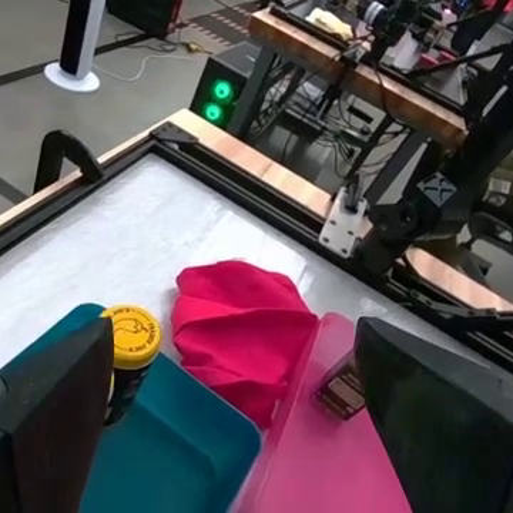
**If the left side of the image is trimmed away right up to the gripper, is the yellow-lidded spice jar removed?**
Yes.

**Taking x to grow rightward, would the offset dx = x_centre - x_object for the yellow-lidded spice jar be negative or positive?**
Positive.

